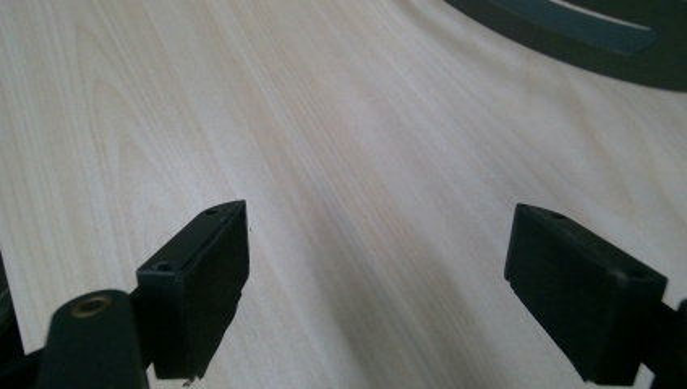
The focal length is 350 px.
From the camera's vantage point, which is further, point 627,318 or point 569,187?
point 569,187

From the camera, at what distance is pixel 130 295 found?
6.4cm

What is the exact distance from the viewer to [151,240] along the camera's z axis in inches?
6.06

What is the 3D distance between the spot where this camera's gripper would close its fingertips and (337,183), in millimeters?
43

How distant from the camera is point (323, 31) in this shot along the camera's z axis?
176 mm

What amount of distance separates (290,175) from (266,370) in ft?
0.259

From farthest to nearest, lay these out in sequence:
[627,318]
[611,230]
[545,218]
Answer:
[611,230] → [545,218] → [627,318]

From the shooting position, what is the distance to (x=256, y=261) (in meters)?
0.147

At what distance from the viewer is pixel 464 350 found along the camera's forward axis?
0.130 m

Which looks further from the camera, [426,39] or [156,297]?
[426,39]

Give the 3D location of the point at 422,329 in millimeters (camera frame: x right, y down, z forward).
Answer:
(30, 51, 133)

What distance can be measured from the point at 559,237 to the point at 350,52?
5.12 inches

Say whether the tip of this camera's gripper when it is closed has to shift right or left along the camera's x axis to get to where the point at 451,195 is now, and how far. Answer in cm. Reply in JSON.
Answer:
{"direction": "right", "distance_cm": 3.6}

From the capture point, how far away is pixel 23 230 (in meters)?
0.161

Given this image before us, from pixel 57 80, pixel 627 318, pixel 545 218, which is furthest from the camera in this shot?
pixel 57 80

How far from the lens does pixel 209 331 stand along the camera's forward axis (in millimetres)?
74

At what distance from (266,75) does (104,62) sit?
0.297ft

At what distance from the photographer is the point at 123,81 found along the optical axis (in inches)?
7.09

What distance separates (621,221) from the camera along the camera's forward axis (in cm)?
13.6

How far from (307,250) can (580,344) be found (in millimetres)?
99

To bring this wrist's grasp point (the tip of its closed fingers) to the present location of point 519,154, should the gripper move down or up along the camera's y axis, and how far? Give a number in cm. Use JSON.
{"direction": "up", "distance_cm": 2.3}

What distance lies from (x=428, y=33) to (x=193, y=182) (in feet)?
0.430

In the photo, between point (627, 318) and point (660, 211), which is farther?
point (660, 211)

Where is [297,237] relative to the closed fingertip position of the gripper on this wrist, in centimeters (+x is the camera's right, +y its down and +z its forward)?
(-2.8, 1.2, 3.6)

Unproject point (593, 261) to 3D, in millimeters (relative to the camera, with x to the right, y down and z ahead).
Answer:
(48, 13, 67)

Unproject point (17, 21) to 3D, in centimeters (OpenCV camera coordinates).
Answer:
(-18.5, -9.8, 20.0)

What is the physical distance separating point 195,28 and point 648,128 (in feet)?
0.714
